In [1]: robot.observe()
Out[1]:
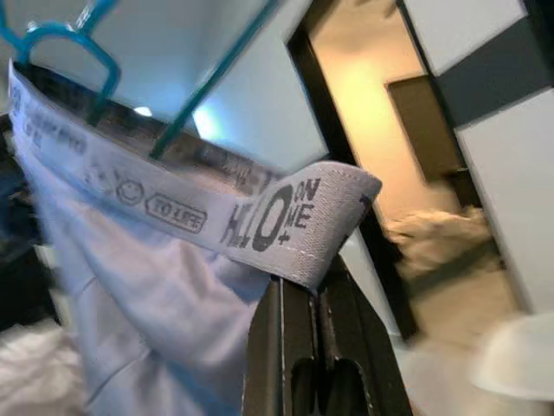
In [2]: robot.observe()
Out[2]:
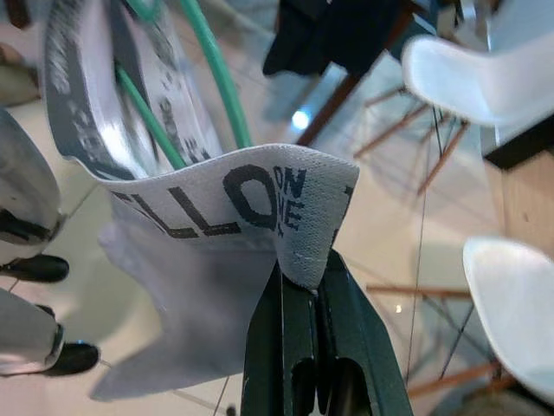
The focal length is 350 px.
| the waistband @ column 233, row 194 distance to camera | 86 mm |
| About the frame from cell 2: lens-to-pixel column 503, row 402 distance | 897 mm |
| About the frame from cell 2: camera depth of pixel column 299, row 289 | 76 mm |
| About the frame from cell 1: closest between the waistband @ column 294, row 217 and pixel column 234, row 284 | the waistband @ column 294, row 217 |
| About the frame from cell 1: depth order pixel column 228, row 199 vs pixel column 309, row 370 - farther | pixel column 228, row 199 |
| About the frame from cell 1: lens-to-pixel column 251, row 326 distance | 74 mm |
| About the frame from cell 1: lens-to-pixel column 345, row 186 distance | 84 mm |
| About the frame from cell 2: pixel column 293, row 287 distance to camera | 76 mm |
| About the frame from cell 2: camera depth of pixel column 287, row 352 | 67 mm |
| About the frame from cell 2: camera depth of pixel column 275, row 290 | 76 mm |
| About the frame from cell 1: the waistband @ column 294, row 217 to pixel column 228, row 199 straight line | 45 mm |
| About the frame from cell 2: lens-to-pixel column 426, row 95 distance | 1030 mm |
